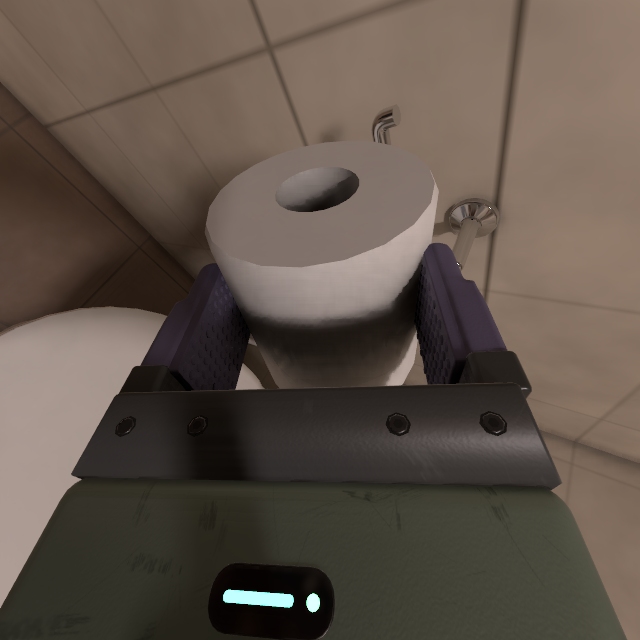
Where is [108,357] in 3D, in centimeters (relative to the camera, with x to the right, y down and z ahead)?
(-24.7, 4.4, 35.3)

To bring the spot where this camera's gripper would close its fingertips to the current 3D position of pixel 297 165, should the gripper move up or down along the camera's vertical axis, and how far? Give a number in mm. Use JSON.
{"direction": "up", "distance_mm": 59}

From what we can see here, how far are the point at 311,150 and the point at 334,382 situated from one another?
0.12 m

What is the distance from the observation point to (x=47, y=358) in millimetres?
308

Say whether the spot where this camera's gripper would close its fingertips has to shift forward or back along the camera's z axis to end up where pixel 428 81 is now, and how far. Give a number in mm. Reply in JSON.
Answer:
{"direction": "forward", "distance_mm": 111}

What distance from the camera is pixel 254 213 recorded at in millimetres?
115

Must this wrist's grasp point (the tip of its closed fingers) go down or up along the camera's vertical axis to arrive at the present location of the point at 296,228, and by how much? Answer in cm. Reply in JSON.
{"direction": "up", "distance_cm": 1.8}

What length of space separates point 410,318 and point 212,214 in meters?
0.09

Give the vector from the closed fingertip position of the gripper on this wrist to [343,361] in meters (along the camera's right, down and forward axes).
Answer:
(0.007, 0.030, -0.011)

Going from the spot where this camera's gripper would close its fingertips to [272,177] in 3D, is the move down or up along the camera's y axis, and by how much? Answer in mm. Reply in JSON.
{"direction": "up", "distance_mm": 51}

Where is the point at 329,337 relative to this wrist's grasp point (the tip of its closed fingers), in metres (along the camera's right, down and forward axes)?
(0.001, 0.019, -0.022)

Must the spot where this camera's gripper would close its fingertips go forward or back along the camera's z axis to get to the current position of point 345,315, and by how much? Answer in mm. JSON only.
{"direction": "back", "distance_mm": 30}

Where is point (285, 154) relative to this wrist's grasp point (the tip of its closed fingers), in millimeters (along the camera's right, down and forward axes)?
(-20, -71, 23)

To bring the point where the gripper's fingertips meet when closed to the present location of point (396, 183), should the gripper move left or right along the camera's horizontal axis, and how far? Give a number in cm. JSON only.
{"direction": "right", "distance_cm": 2.7}

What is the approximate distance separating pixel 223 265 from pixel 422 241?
0.223 feet

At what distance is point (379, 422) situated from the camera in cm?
6.1

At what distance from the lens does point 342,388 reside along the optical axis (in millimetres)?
68

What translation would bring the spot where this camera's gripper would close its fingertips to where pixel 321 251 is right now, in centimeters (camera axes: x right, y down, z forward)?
(-0.2, -0.7, -3.9)

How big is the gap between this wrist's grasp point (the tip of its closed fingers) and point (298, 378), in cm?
4.1

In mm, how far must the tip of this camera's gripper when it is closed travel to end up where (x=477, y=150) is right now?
235
